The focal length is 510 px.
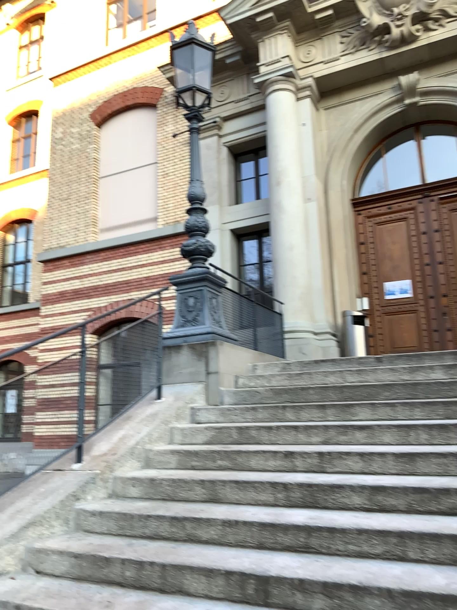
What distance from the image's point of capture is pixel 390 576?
2.08 meters

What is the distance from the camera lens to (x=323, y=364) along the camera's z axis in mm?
4984

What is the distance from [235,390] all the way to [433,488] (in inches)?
86.9

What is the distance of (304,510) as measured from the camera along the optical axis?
8.96 feet

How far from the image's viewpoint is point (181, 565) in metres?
2.39

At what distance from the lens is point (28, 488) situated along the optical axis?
3148 millimetres

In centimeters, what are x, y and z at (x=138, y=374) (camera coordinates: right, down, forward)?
(-73, 61, 412)

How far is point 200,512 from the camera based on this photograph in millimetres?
2807

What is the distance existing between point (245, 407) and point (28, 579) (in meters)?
2.04

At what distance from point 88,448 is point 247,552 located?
1595 mm

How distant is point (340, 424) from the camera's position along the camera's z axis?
352 cm

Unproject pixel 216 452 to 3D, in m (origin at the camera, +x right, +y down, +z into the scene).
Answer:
(-0.07, 1.05, 3.45)

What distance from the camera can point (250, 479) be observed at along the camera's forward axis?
10.0ft

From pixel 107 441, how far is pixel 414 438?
2130 mm

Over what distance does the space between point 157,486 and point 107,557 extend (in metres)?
0.72

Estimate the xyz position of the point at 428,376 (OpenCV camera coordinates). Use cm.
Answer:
(159, 62, 402)

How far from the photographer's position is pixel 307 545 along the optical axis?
2393 mm
